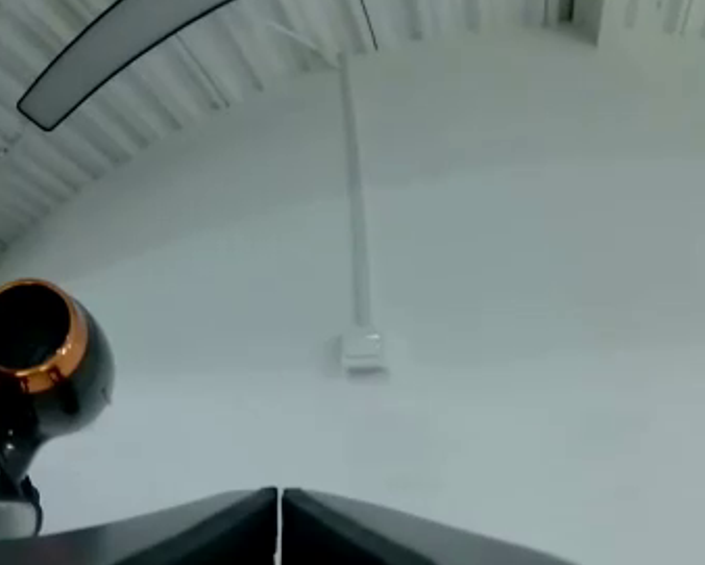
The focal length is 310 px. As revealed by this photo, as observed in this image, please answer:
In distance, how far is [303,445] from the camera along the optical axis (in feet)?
1.940

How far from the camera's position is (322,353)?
67.7cm

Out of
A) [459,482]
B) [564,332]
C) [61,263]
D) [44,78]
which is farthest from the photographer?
[61,263]

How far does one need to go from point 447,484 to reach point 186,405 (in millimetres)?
642

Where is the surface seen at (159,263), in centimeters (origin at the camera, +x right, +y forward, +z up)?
(-66.4, 97.1, 8.4)

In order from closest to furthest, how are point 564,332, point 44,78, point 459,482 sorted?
1. point 459,482
2. point 564,332
3. point 44,78

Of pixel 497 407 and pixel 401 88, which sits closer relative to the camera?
pixel 497 407

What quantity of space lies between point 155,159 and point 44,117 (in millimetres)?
563

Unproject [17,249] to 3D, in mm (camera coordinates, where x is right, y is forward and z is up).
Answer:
(-2671, 1713, 399)

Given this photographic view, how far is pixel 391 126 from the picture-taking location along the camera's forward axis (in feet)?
3.146

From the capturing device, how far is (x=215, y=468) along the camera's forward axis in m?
0.603

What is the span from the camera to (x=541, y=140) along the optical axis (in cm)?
80.1

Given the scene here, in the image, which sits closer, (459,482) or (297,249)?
(459,482)

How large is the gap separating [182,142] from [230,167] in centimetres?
49.0

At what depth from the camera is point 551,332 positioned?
1.921 ft

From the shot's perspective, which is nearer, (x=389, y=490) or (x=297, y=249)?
(x=389, y=490)

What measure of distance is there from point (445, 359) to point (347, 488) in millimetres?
319

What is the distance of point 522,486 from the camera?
18.64 inches

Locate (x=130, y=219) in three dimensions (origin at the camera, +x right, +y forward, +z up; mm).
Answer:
(-956, 1175, 310)

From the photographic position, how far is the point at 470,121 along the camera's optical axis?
890 mm

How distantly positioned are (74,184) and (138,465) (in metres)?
1.934

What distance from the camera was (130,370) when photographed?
800mm

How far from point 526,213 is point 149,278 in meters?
1.139
